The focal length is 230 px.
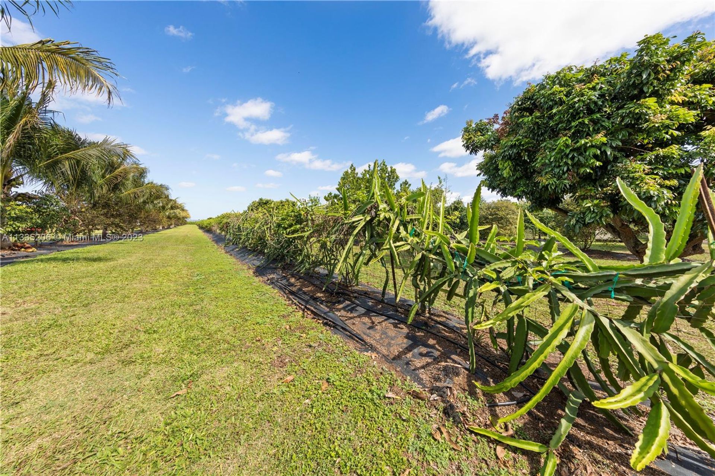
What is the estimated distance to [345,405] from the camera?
1571mm

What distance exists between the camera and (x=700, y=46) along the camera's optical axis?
3.73 metres

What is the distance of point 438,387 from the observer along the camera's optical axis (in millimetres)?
1646

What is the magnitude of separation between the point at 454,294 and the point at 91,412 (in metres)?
2.65

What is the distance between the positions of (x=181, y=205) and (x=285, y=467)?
41.6 meters

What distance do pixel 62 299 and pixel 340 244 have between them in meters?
4.21

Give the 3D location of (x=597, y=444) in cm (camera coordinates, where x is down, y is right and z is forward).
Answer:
(112, 130, 123)

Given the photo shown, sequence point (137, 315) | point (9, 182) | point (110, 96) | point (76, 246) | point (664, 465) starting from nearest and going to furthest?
point (664, 465), point (137, 315), point (110, 96), point (9, 182), point (76, 246)

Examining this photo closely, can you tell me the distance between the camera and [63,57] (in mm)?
3834

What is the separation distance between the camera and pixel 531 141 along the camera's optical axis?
5.15 m

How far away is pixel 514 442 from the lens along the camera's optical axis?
1.17 m

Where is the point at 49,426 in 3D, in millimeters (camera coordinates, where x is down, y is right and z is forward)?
(1144, -1866, 1380)

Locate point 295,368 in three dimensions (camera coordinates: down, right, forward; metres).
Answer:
(1.12, -0.53, 1.96)

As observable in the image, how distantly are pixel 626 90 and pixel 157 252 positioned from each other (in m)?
13.5

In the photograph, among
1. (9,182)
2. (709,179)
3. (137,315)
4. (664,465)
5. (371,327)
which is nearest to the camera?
(664,465)

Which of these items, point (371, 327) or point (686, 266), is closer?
point (686, 266)

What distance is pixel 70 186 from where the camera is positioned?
671cm

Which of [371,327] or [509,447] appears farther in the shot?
[371,327]

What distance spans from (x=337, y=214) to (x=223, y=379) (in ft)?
6.20

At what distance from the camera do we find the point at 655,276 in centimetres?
103

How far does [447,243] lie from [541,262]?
0.58 m

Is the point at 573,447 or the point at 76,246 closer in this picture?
the point at 573,447

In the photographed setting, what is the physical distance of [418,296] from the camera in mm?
2568
